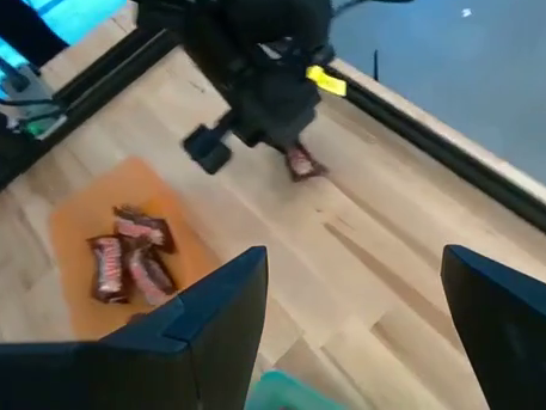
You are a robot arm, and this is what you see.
> How far does the arm still need to advance before the fingertips are even with the brown PayDay bar @ [135, 225]? A rough figure will do.
12 inches
> Say whether the brown PayDay bar @ [135, 225] is left of the gripper.
yes
